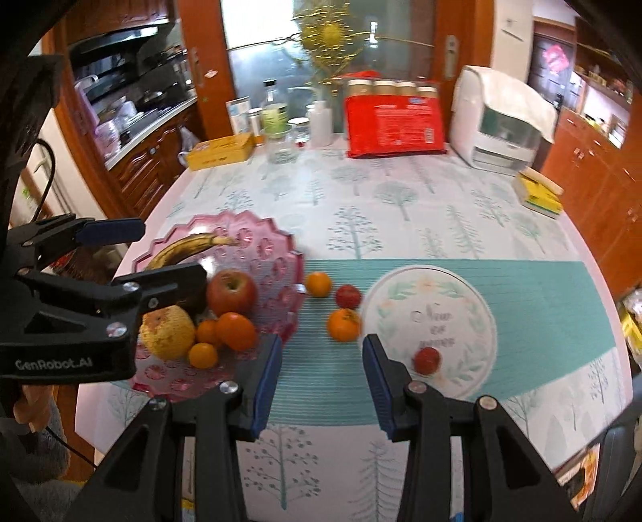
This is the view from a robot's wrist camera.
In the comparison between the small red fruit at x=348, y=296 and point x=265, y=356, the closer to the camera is point x=265, y=356.
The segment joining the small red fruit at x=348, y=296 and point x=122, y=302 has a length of 25.6cm.
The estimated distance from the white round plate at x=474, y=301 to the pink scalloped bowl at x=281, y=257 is 28.2cm.
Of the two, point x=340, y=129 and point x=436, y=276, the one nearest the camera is point x=436, y=276.
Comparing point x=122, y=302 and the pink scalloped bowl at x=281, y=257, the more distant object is the pink scalloped bowl at x=281, y=257.
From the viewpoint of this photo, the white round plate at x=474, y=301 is 31.2cm away.
